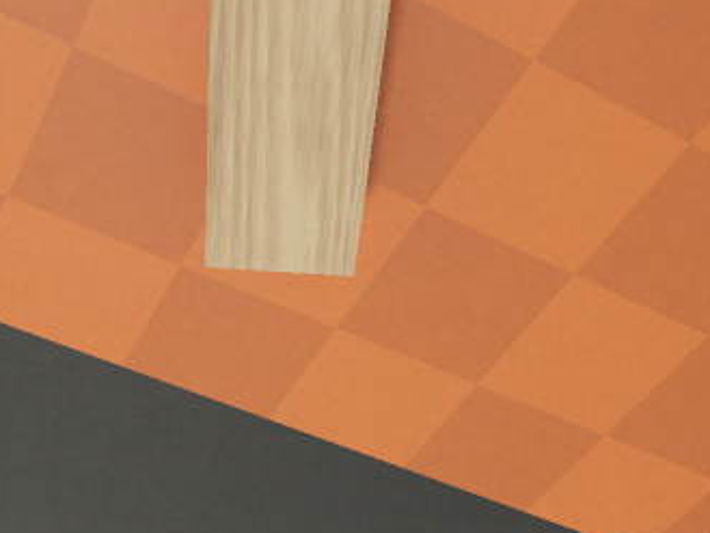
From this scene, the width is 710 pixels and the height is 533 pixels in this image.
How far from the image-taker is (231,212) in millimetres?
316

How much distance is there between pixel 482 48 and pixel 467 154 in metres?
0.04

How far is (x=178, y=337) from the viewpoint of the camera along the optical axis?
39.3 cm

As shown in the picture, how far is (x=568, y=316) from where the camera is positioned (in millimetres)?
392

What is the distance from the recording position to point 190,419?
0.42m

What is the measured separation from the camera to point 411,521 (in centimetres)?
46.3

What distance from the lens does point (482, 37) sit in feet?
1.06

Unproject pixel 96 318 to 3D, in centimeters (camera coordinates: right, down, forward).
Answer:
(-9.1, 1.8, 38.6)

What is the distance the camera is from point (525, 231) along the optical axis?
1.208 ft

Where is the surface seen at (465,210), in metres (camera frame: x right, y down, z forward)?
(0.036, -0.018, 0.362)

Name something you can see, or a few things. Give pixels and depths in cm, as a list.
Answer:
- block (294, 76): 29.0 cm

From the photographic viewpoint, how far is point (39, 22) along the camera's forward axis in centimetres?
31.6
